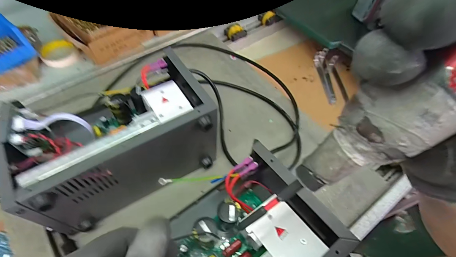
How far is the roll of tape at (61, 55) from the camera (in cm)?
61.4
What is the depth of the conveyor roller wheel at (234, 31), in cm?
74.8
